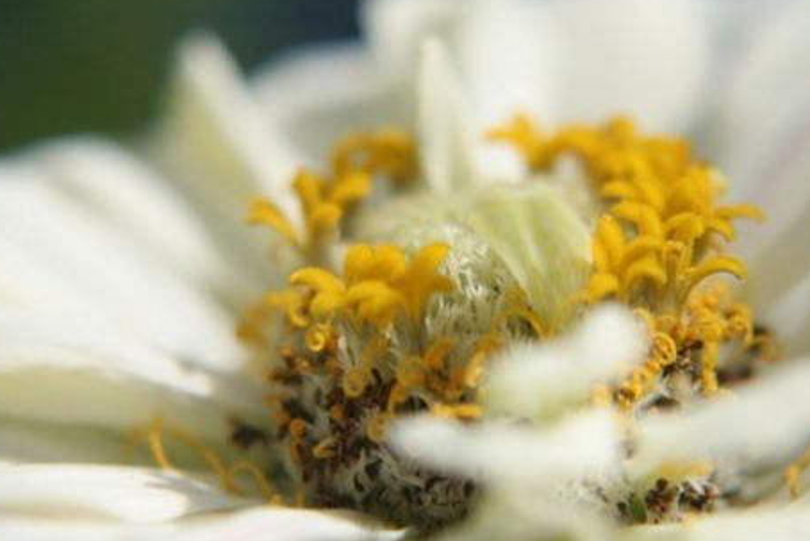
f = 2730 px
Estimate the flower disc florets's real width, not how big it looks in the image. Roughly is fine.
About 23 mm
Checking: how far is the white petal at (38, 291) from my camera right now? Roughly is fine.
About 134 mm
